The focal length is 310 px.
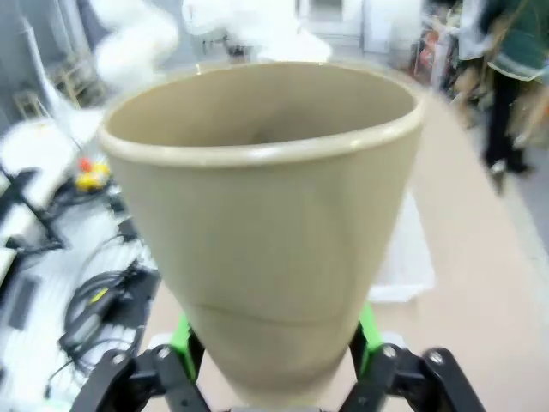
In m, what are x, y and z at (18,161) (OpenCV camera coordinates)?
(-0.932, -0.201, 0.839)

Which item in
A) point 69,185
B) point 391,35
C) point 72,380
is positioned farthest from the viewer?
point 391,35

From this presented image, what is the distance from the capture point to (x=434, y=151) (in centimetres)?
59.4

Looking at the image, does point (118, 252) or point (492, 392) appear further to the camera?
point (118, 252)

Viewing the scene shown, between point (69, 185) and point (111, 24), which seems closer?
point (111, 24)

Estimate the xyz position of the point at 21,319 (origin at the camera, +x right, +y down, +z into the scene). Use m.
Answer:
(-0.604, 0.242, 0.531)

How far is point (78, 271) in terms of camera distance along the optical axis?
62.3cm

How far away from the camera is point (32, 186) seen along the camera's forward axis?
29.10 inches

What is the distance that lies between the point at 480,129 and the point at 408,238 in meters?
2.190

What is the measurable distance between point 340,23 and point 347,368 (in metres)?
3.859

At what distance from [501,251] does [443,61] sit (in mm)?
2523

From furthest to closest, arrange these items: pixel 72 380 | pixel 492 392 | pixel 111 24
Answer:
pixel 111 24 > pixel 72 380 > pixel 492 392

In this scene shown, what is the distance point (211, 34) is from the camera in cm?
36.1

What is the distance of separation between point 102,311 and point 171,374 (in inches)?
21.22

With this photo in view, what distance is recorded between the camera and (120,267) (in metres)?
0.626

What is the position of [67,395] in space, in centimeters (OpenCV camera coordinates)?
(-40.4, 34.4, 43.5)

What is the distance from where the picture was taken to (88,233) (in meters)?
0.693

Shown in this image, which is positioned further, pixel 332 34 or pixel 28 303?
pixel 332 34

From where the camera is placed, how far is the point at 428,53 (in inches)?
98.48

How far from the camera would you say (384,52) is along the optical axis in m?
3.076

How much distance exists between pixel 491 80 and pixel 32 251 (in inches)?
85.47

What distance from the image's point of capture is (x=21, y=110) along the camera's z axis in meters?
1.913

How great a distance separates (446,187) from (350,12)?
3.517m
